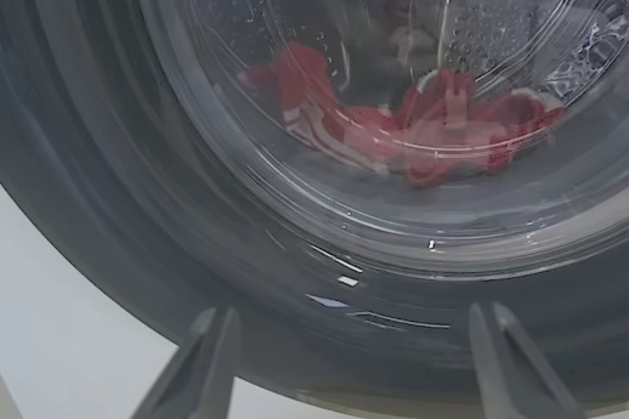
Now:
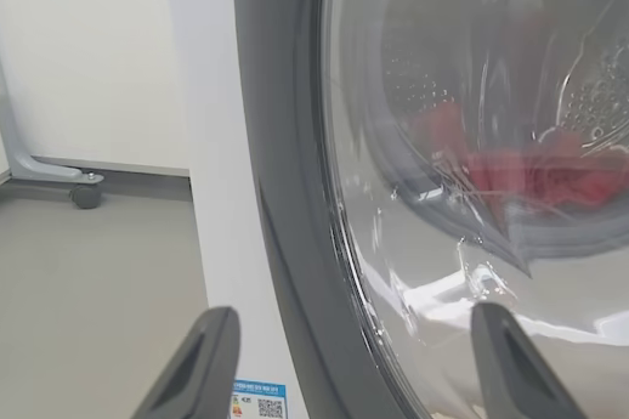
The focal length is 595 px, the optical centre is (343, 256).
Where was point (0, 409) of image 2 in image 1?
out of view
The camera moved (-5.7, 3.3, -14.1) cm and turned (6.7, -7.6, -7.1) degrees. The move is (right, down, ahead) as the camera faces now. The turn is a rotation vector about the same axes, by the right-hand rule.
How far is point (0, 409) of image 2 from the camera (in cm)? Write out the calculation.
Same point in image 1: out of view, so can't triangulate
Depth: about 61.8 cm
